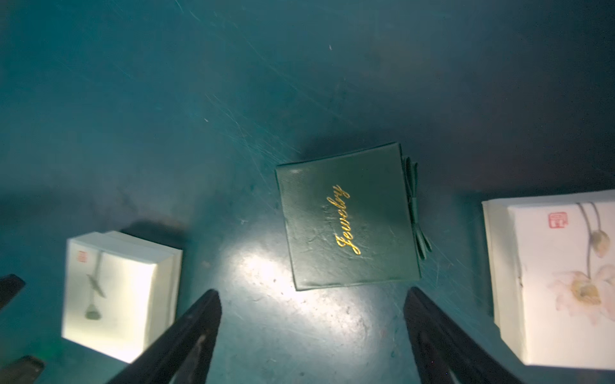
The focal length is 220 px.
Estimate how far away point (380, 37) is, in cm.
16.9
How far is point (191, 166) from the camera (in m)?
0.21
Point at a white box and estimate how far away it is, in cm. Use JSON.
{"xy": [122, 271], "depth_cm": 18.1}
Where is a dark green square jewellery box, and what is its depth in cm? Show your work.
Pixel: (357, 240)
Edges: (286, 231), (416, 209)
Apparent size = sqrt((416 - 286)^2 + (231 - 209)^2) = 132 px
True size: about 8.6 cm
Depth = focal length * true size / apparent size = 220 * 8.6 / 132 = 14.3 cm
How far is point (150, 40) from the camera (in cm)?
21.3
